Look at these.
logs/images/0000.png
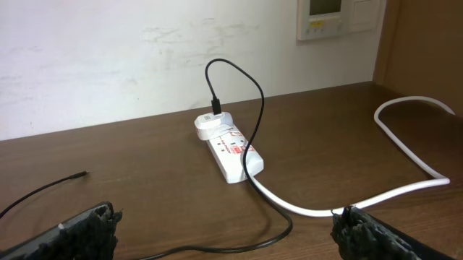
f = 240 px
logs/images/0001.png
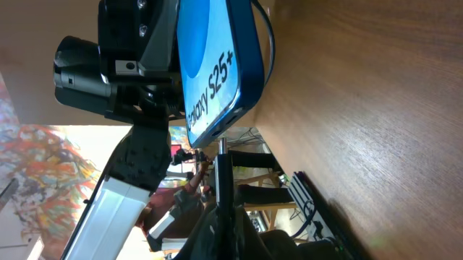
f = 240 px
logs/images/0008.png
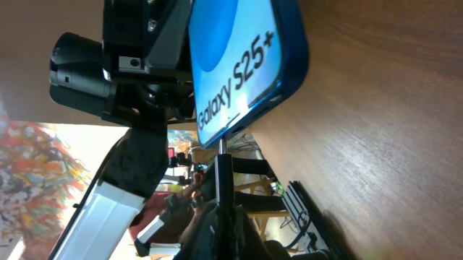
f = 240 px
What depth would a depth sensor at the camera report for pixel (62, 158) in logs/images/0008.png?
Roughly 2123 millimeters.
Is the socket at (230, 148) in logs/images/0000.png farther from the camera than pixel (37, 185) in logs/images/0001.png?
Nope.
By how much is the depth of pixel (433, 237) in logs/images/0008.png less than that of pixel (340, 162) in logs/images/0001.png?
160 millimeters.
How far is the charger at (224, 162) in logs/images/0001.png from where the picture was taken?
Roughly 102 millimeters.
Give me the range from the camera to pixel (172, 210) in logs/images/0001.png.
Roughly 1441 millimeters.
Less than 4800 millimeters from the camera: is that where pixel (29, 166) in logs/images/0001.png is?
Yep.
